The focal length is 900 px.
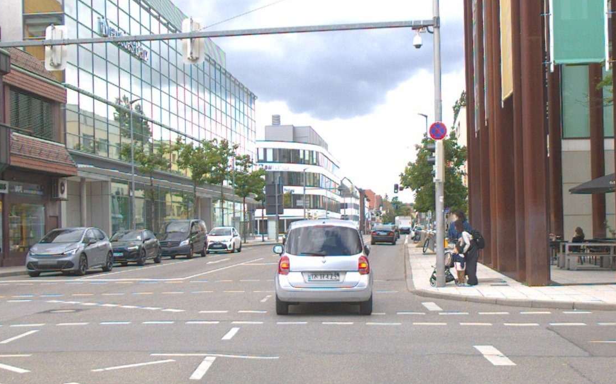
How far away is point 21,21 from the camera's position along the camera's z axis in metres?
49.6

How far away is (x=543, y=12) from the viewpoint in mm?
19676

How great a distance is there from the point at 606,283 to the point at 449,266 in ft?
11.8

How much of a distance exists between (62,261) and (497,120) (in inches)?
560

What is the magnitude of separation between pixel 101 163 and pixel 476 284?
127 ft

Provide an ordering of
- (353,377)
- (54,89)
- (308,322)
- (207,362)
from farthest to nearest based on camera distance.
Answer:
(54,89) > (308,322) > (207,362) > (353,377)

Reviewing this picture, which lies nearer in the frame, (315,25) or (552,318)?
(552,318)

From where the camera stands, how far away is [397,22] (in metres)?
20.6

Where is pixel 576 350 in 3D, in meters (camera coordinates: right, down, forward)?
(3.24, 1.83, 10.78)

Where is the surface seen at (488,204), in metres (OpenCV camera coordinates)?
(6.00, 0.40, 29.90)

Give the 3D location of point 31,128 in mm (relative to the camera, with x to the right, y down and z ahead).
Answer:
(-11544, -2539, 37859)

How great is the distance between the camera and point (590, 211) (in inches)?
1422

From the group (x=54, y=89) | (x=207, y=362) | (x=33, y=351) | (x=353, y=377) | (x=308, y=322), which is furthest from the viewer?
(x=54, y=89)

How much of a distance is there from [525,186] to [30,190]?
23.2 metres

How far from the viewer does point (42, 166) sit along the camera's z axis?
36.2 m

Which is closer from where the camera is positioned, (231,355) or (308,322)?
(231,355)

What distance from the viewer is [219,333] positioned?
12537 mm

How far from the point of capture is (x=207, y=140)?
62.2m

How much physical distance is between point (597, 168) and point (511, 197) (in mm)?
10370

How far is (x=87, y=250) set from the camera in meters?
29.5

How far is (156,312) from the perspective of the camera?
51.8 feet

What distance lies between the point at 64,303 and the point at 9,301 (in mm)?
1957
